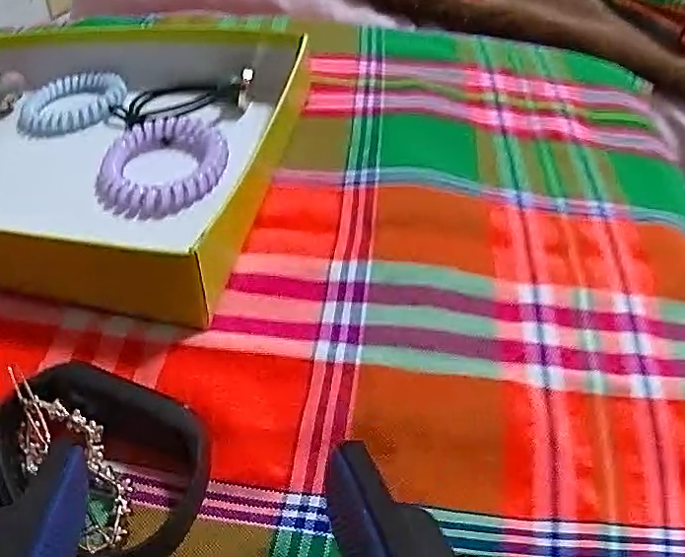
i need the depth for the spot at (x=105, y=313) 18.7 cm
Can you tell how far the spot at (x=305, y=454) is from the camera? 15.6 cm
Quick one: depth of the spot at (x=508, y=181)? 24.3 cm
